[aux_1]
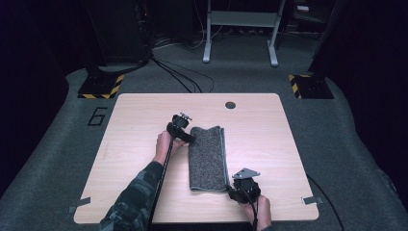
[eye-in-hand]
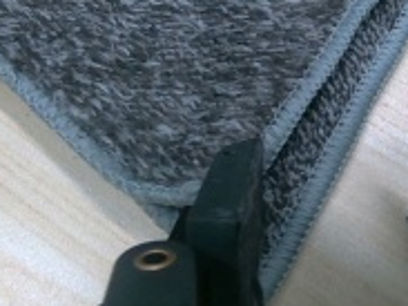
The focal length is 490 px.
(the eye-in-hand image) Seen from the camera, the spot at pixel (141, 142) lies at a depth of 10 centimetres.
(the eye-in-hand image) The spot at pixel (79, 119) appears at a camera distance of 11 centimetres.
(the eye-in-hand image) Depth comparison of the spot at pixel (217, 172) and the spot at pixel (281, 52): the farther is the spot at pixel (281, 52).
